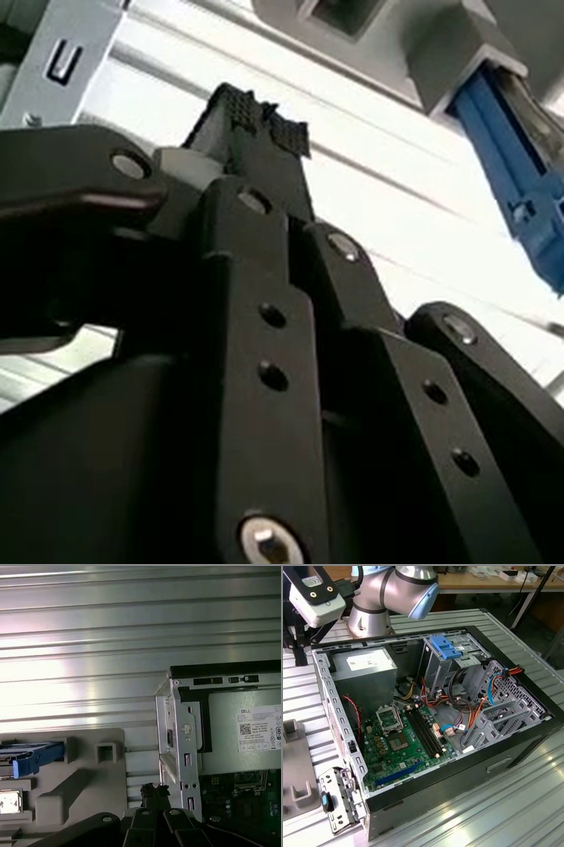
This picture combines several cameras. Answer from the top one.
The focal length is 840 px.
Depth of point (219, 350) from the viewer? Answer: about 0.085 m
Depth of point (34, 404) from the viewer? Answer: about 0.078 m
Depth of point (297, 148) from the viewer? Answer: about 0.149 m
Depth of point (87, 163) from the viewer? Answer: about 0.105 m
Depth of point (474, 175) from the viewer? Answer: about 0.415 m
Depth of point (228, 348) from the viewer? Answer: about 0.085 m
